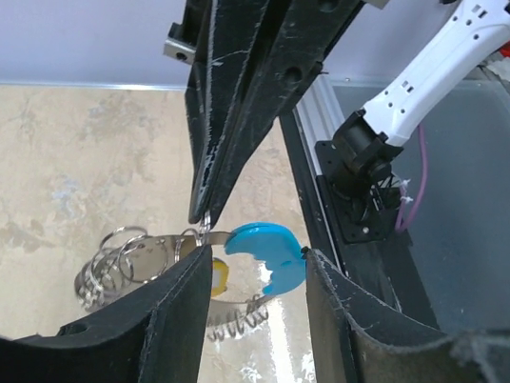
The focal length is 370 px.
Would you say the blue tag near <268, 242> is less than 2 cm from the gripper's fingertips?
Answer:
no
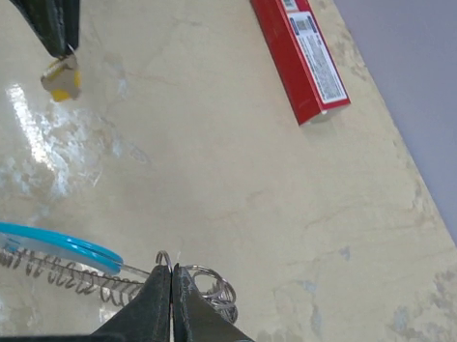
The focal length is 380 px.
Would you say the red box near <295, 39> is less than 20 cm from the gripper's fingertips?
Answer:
no
